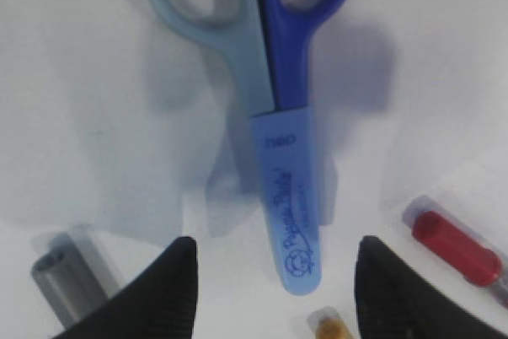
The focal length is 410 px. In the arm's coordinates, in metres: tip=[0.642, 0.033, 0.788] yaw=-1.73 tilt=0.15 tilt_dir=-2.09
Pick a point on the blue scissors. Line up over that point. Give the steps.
Blue scissors: at (264, 50)
Spot straight below the gripper: (271, 238)
Gap right in the image ≈ -0.002 m
Gap up in the image ≈ 0.059 m
Image right, in the arm's axes = (cos(yaw), sin(yaw)) = (cos(-1.73), sin(-1.73)) = (-0.159, -0.987)
Image up, in the arm's axes = (-sin(yaw), cos(yaw)) = (0.987, -0.159)
Move = gap right × image right + gap up × image up = -0.002 × (-0.159, -0.987) + 0.059 × (0.987, -0.159) = (0.059, -0.007) m
New position = tip + move = (0.642, 0.033) + (0.059, -0.007) = (0.701, 0.026) m
Length of the move = √(0.059² + (-0.007)²) = 0.059 m
Lined up to begin with (within 0.02 m)? 0.059 ≥ 0.02, so no
